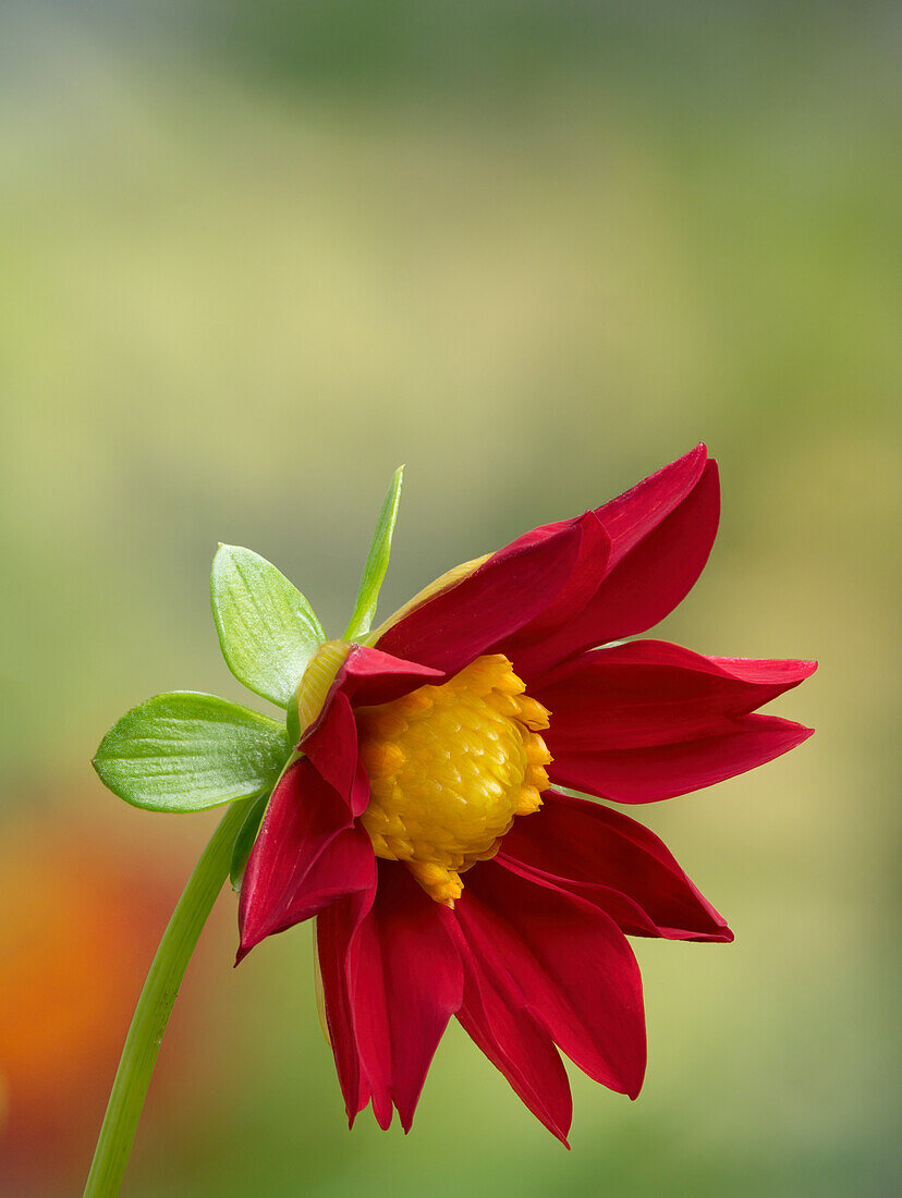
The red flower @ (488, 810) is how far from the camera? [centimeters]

15.7 centimeters

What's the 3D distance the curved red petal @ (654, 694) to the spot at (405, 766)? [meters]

0.026 meters

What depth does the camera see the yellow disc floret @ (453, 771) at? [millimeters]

157 millimeters

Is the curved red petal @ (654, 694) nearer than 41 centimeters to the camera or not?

yes

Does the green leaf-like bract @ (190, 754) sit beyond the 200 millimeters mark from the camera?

no

